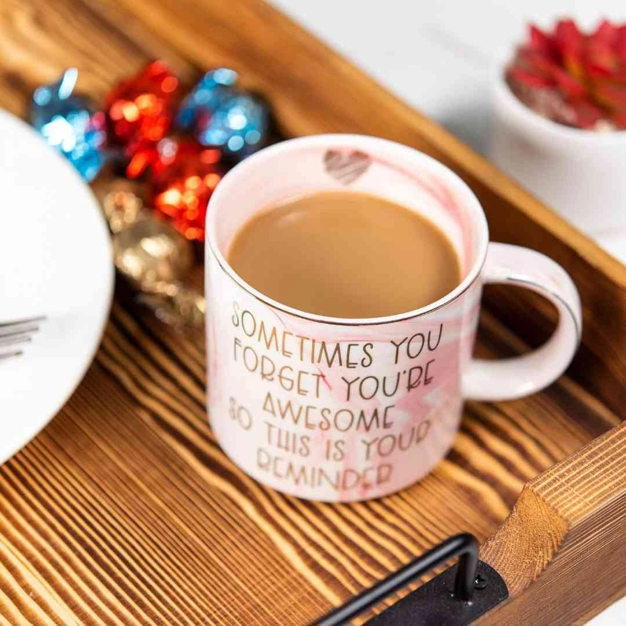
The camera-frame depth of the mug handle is 50.9 centimeters.
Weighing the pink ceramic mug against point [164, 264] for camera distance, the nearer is the pink ceramic mug.
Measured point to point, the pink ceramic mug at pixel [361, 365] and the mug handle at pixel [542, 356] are 7.6 centimeters apart.
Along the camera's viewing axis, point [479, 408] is 53.5 centimeters out.
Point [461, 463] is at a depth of 52.0 centimeters.
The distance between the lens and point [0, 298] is 52.0 centimeters.
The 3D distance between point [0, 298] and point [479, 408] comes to 16.1 centimeters.
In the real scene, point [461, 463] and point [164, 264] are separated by 12.1 centimeters, point to point.
